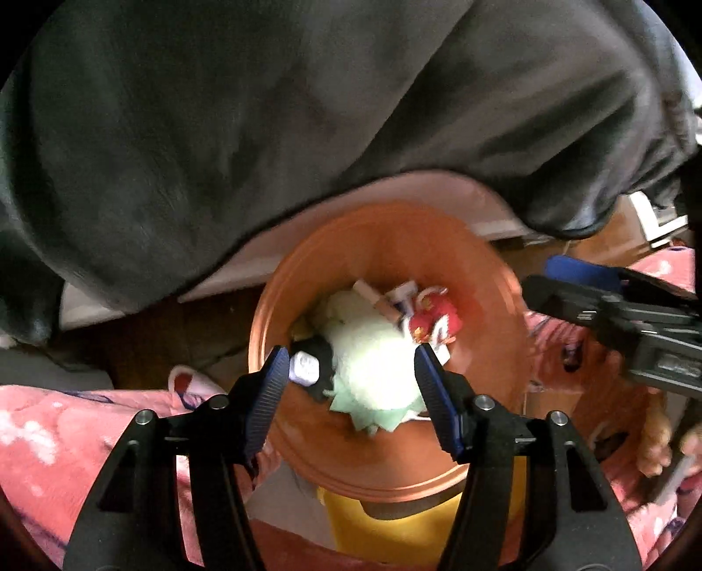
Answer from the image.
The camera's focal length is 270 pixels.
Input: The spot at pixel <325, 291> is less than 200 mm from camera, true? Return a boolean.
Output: False
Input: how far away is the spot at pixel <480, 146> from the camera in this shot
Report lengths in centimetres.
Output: Roughly 14.1 cm
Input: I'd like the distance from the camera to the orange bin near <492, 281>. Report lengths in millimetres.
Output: Roughly 230 mm
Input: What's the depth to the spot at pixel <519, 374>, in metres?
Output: Roughly 0.202 m
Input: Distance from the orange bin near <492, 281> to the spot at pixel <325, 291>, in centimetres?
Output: Roughly 20.2 cm
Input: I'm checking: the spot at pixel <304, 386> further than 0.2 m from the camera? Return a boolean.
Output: True
